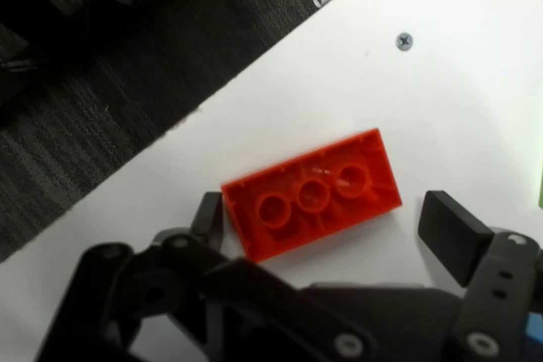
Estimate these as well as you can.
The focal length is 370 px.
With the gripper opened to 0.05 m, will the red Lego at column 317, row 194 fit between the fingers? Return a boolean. true
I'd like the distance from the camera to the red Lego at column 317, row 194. 0.151 m
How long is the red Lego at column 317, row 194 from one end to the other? 0.068 m
